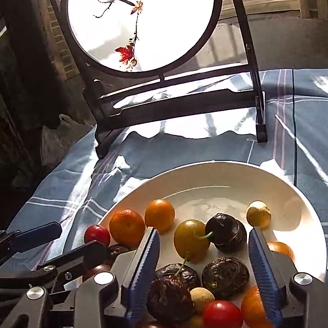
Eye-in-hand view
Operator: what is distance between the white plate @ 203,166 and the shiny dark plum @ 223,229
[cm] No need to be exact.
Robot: 11 cm
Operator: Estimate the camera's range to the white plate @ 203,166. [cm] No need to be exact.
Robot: 30 cm
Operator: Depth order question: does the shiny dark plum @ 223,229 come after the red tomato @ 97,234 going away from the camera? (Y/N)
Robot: N
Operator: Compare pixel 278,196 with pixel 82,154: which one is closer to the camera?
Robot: pixel 278,196
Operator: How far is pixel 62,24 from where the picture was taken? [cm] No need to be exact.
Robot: 40 cm
